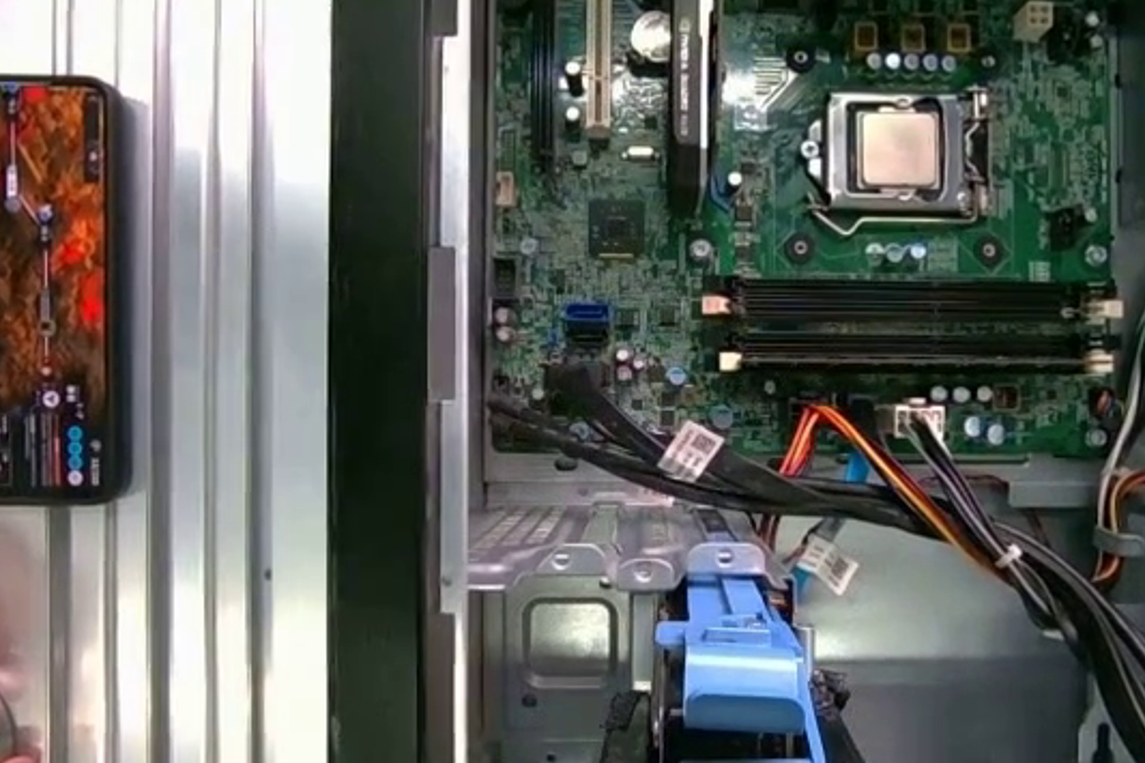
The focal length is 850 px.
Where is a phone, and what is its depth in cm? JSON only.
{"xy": [46, 284], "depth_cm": 32.5}
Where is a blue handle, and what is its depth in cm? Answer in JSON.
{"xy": [733, 723], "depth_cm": 12.3}
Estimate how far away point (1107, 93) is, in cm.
33.5
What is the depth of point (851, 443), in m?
0.296
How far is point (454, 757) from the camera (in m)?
0.176
